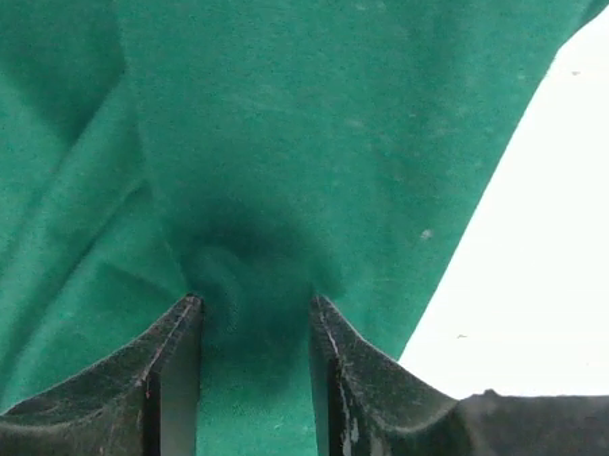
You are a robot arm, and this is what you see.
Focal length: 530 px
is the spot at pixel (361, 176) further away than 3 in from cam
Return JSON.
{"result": true}
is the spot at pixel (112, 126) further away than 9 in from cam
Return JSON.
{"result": false}
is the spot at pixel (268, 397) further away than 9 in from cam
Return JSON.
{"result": false}
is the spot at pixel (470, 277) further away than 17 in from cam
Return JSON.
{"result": false}
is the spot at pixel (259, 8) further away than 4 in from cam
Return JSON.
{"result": true}
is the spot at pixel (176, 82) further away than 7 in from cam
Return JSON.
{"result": false}
